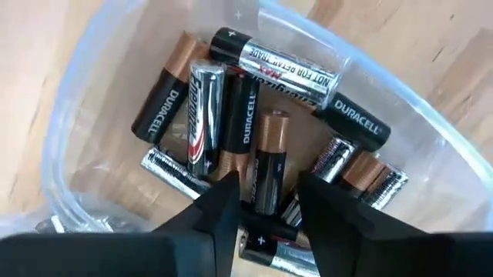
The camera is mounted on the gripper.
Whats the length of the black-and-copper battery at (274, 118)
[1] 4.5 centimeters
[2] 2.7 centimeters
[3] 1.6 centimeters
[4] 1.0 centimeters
1
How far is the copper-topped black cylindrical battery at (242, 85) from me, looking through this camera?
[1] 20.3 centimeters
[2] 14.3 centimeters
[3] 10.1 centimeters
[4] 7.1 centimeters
3
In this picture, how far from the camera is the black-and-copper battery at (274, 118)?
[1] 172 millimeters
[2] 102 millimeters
2
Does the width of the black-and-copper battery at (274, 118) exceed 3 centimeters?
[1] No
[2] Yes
1
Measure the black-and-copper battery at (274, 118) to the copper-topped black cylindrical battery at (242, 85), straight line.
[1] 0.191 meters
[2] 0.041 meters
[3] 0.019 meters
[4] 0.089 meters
3
